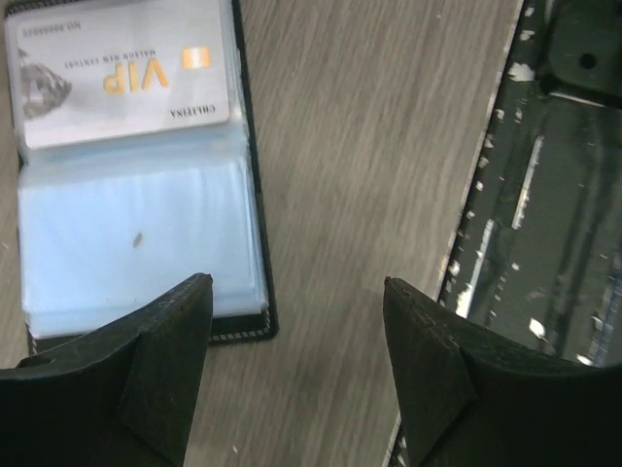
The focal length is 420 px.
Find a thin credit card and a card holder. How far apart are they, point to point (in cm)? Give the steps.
Thin credit card: pixel (120, 67), depth ≈ 16.8 cm
Card holder: pixel (142, 209), depth ≈ 16.6 cm
Offset in the image plane ≈ 5.8 cm
Depth offset = 16.8 - 16.6 = 0.2 cm
Total distance = √(offset in the image plane² + depth offset²) = √(5.8² + 0.2²) = 5.8 cm
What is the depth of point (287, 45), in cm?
17.8
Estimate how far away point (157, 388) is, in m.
0.093
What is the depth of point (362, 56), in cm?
17.5
